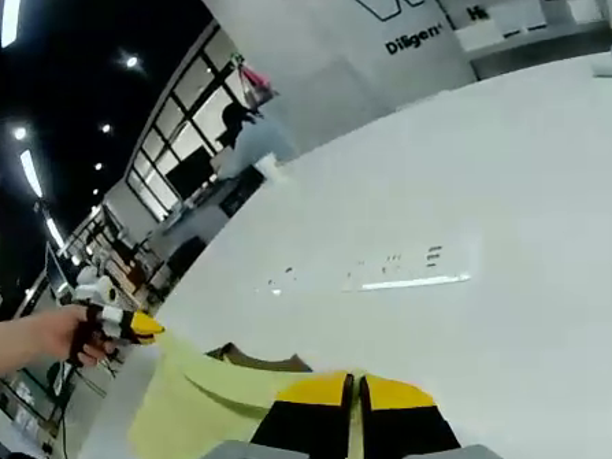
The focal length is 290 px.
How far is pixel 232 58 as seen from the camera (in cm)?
316.3

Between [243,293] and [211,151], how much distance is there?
443.6 cm

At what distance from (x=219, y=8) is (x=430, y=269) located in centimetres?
297.3

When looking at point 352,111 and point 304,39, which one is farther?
point 304,39

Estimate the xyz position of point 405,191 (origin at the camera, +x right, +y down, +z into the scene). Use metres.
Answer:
(0.127, -0.050, 0.354)

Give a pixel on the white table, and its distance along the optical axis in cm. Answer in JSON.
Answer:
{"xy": [553, 214], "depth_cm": 17.0}

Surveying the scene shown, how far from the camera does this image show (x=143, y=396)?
14.61 inches

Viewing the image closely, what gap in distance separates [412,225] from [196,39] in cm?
402.1

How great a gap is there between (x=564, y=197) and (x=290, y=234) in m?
0.391

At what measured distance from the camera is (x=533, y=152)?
0.241 meters

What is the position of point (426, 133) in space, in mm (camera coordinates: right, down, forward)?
(211, -176, 470)

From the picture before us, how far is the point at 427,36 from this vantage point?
1731mm

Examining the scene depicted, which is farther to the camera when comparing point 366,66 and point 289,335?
point 366,66

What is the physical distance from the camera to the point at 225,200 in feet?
7.279

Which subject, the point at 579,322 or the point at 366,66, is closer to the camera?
the point at 579,322

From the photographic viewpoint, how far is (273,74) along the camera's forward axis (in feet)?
7.639

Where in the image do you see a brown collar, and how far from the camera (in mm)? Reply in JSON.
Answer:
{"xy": [259, 358], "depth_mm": 274}

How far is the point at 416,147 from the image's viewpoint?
0.448m

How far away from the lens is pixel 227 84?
345.4 centimetres

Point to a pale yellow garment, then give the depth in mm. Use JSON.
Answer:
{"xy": [190, 413], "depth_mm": 237}

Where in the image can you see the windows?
[214, 113]
